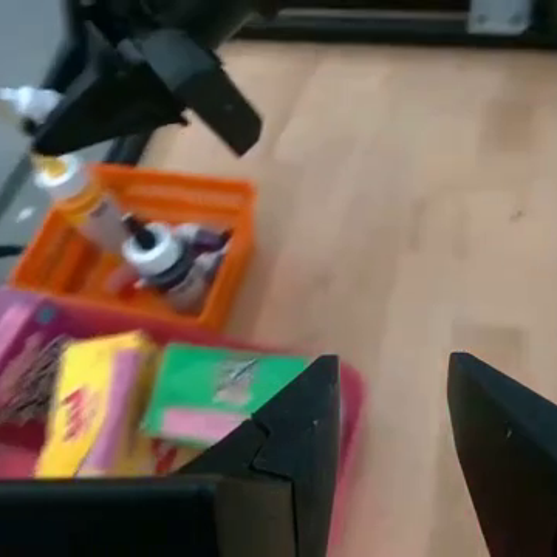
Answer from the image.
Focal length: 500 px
The orange tray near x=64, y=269: left or right of the hand? Answer: Left
By how much should the gripper move forward to bring its tips level with the orange tray? Roughly is fine. Answer: About 10 inches
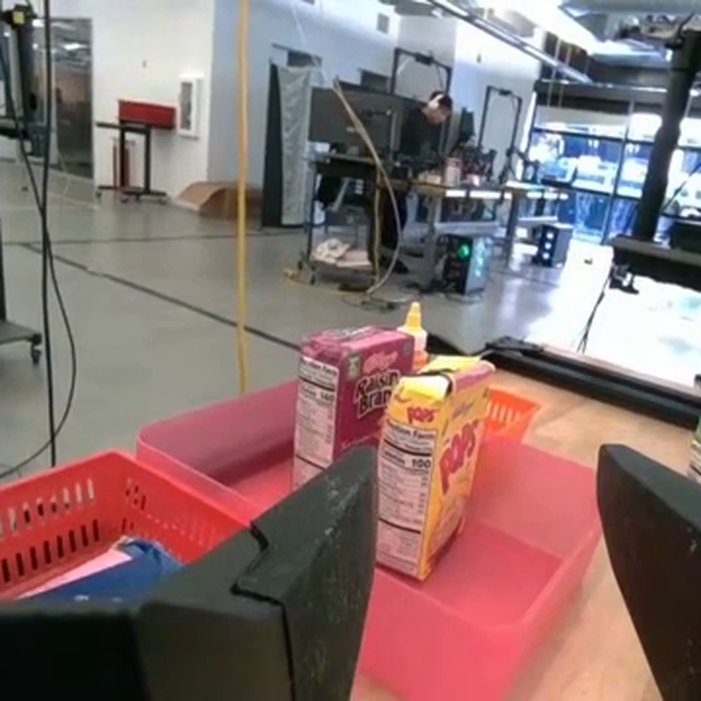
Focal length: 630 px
The pink carton near x=353, y=361: left or right of the hand? Answer: Left
By how much should the gripper move forward to bring its tips level with the pink carton near x=353, y=361? Roughly is fine. Answer: About 11 inches
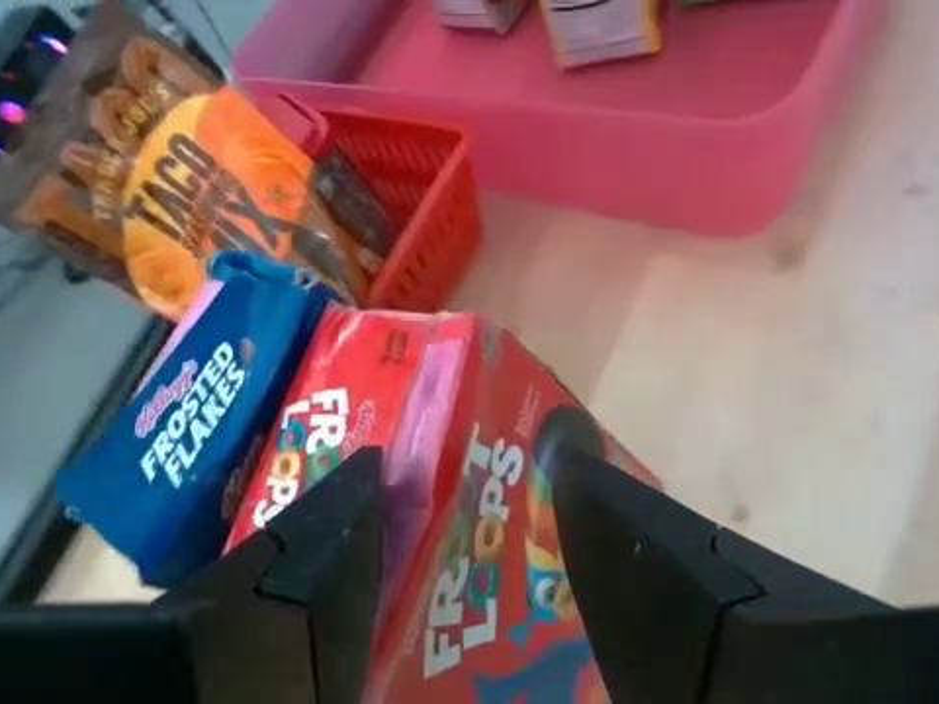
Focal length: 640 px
The orange-brown snack bag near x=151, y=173: left or right of the hand? Answer: Left
By how much should the gripper move forward to bring its tips level with the orange-brown snack bag? Roughly is fine. Answer: About 5 inches
